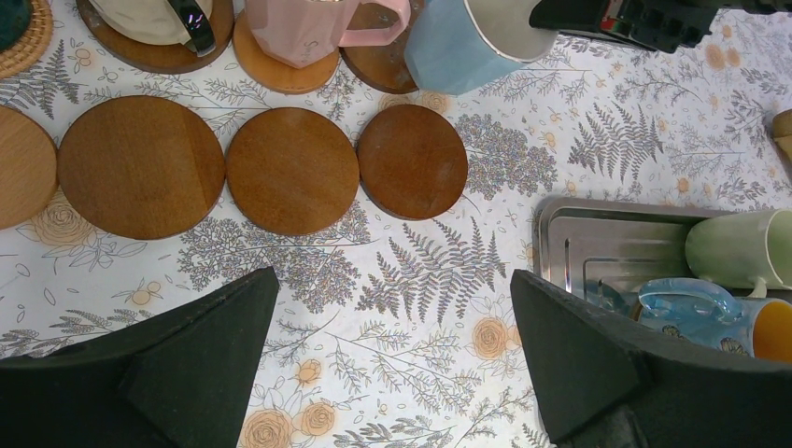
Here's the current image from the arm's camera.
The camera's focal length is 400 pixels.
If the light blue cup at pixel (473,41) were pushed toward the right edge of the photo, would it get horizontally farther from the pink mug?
yes

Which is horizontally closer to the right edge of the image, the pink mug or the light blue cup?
the light blue cup

